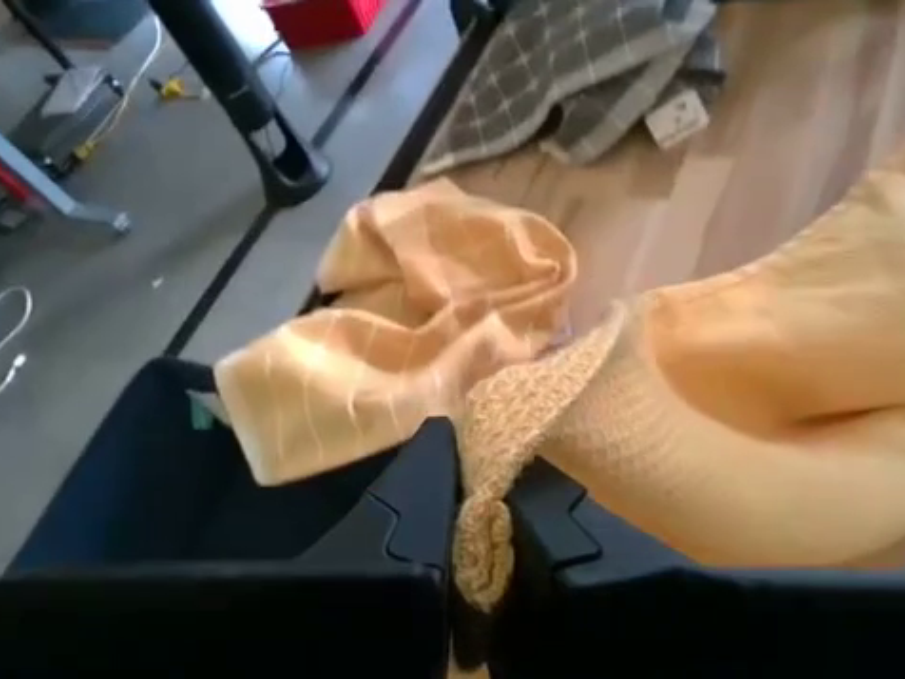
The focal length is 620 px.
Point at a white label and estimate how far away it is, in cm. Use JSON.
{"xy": [679, 116], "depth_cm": 55.6}
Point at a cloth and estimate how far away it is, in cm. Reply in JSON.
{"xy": [586, 59], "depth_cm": 55.3}
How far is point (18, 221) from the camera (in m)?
2.817
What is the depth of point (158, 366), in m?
0.467
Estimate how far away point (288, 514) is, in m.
0.501
